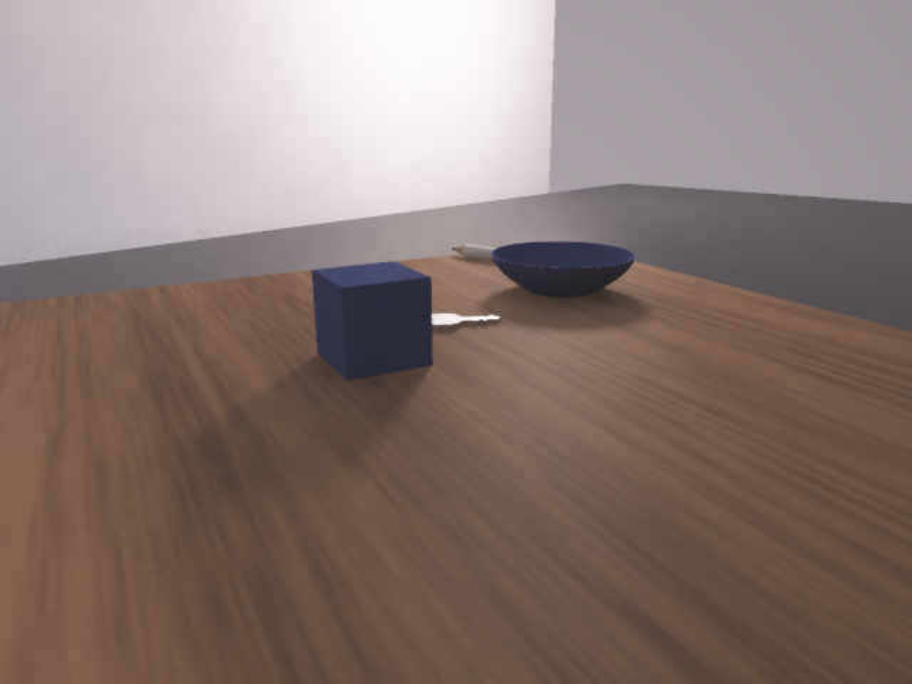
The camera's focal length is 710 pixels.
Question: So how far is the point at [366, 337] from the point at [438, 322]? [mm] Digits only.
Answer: 76

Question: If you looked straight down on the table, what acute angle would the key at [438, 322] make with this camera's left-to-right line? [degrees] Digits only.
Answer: 7

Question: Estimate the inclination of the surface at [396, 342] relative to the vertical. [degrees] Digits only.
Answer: 0

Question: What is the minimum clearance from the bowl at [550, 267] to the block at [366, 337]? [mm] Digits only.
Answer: 97

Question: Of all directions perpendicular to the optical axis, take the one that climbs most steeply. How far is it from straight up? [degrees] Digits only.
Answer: 18

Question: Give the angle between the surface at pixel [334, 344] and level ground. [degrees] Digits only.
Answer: 90

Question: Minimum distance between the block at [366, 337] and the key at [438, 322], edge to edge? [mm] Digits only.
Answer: 24

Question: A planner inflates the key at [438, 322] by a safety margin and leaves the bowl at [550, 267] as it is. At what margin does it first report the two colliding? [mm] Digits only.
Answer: 44

